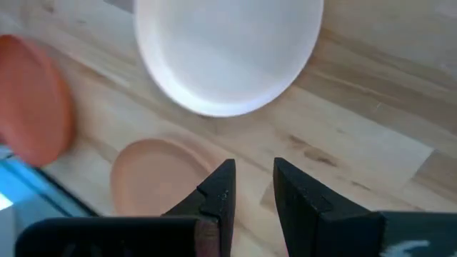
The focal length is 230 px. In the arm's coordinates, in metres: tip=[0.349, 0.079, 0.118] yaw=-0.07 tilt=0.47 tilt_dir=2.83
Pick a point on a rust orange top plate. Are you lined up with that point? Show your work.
Rust orange top plate: pixel (37, 121)
Going straight down, the gripper lands at: (302, 118)
Gap right in the picture ≈ -0.416 m
Gap up in the picture ≈ -0.036 m
Picture right, in the arm's axes = (cos(yaw), sin(yaw)) = (cos(-0.07), sin(-0.07)) = (0.998, -0.070)
Picture up, in the arm's axes = (-sin(yaw), cos(yaw)) = (0.070, 0.998)
Move = gap right × picture right + gap up × picture up = -0.416 × (0.998, -0.070) + (-0.036) × (0.070, 0.998) = (-0.418, -0.007) m
Goal = tip + move = (0.349, 0.079) + (-0.418, -0.007) = (-0.069, 0.072) m
Distance to move = √((-0.418)² + (-0.007)²) = 0.418 m
Lined up (within 0.02 m)? 0.418 ≥ 0.02, so no
